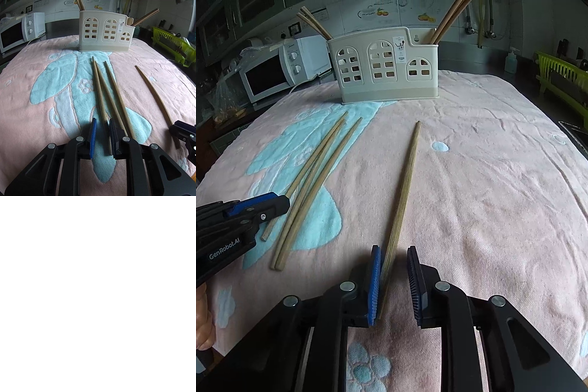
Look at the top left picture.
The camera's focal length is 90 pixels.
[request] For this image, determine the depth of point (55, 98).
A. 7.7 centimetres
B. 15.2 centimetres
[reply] B. 15.2 centimetres
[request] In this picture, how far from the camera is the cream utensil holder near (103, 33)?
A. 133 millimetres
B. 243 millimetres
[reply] B. 243 millimetres
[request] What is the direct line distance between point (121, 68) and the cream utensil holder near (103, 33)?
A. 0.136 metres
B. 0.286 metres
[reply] A. 0.136 metres
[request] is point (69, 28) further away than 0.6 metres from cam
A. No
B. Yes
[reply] B. Yes
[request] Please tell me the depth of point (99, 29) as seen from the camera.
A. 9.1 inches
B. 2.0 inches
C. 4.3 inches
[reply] A. 9.1 inches
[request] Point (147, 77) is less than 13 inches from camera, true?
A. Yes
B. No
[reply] A. Yes
